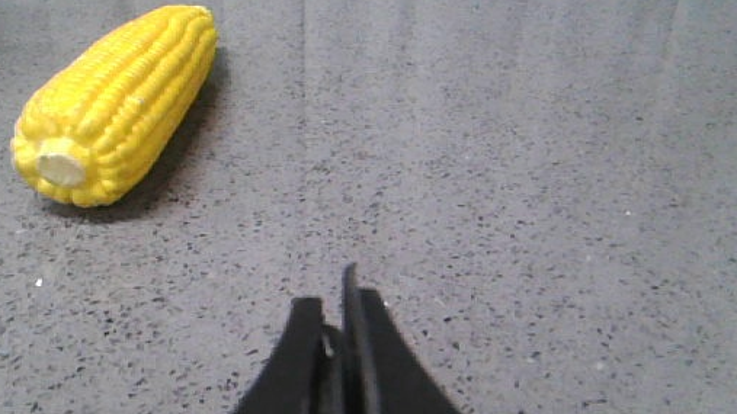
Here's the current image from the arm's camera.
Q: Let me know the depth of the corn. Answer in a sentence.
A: Relative to the camera, the corn sits at a depth of 25.7 cm.
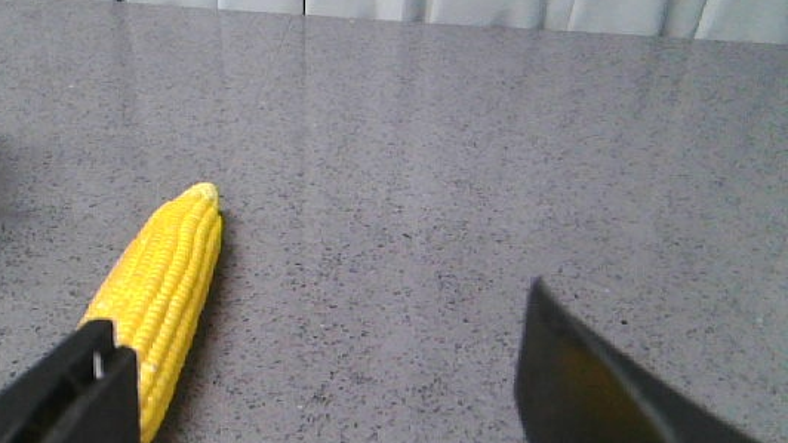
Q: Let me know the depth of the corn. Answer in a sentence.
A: Relative to the camera, the corn sits at a depth of 33.1 cm.
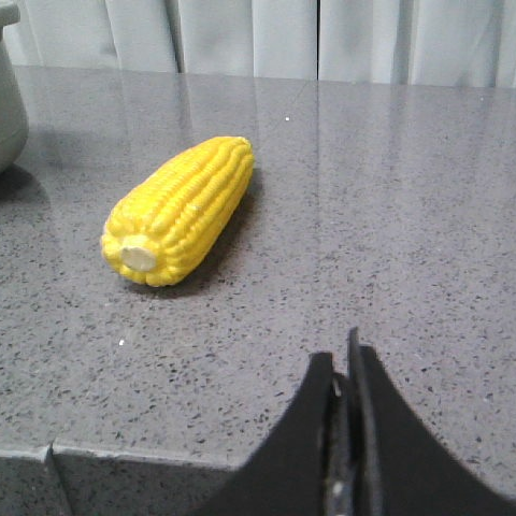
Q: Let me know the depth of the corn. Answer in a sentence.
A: Relative to the camera, the corn sits at a depth of 25.7 cm.
